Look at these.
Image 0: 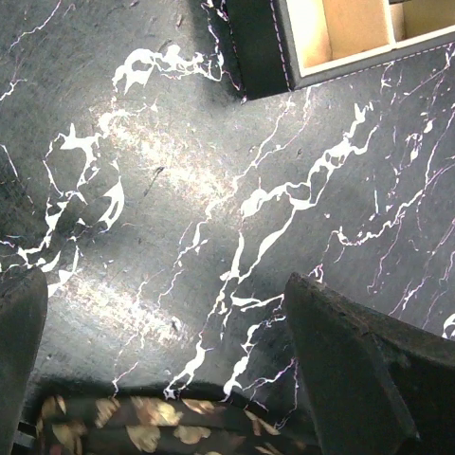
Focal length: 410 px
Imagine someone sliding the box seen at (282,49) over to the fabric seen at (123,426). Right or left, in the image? left
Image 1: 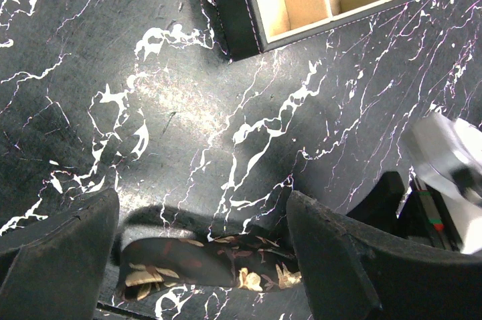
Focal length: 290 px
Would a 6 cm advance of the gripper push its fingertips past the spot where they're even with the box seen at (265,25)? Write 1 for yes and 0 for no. 0
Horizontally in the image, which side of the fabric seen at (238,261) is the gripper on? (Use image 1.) left
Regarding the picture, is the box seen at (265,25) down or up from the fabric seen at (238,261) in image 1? up
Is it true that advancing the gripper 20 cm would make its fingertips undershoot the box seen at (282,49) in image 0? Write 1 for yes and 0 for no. 0
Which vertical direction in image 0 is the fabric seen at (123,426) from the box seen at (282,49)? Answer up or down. down
